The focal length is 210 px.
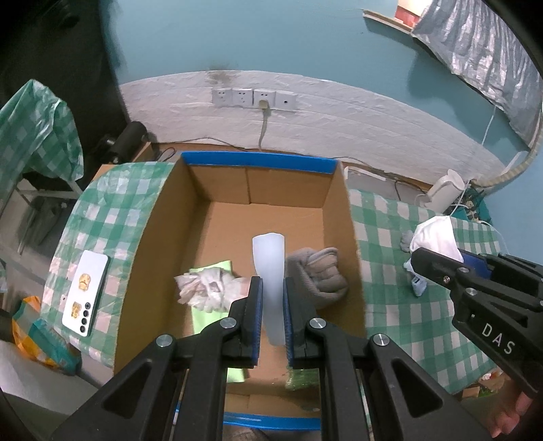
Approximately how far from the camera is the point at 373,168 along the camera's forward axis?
0.908 meters

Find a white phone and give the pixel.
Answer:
[85, 293]

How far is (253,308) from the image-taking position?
90mm

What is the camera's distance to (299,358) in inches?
2.54

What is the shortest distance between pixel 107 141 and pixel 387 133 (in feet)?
4.093

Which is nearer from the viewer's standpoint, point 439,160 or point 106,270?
point 106,270

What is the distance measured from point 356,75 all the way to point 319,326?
0.806m

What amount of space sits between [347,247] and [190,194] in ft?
0.804

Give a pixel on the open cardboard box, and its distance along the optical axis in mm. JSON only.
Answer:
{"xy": [163, 216], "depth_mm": 239}

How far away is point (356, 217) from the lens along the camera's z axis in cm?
33.8

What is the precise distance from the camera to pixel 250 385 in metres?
0.212

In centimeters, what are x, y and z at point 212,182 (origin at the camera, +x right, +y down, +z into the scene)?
(-9.1, -7.3, 31.6)

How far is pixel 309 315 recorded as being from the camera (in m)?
0.087

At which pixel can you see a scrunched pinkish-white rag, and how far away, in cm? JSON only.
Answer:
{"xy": [210, 288], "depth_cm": 23.5}

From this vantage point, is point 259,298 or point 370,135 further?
point 370,135

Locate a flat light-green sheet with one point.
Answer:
(205, 320)

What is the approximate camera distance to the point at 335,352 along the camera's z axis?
60mm

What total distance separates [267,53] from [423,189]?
3.358 ft

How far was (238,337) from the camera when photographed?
0.074 meters

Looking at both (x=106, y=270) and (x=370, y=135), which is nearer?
(x=106, y=270)

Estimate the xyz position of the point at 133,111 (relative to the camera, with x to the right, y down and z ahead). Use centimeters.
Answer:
(-67.8, -58.8, 75.1)
